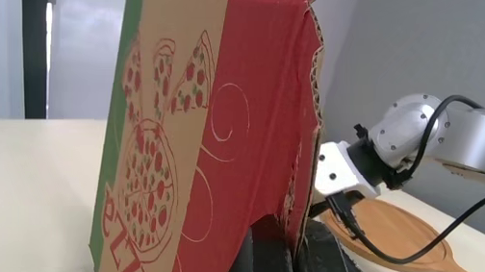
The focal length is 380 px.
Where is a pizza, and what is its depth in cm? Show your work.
Pixel: (148, 197)
Endpoints: (147, 120), (147, 257)
Size in pixels = 257 - 120 = 137 px
True size ≈ 7.0 cm
Distance = focal length × true size / size in pixels = 380 × 7.0 / 137 = 19.4 cm
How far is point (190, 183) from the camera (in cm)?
15.4
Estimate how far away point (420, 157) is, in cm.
33.3
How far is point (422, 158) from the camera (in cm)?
33.6
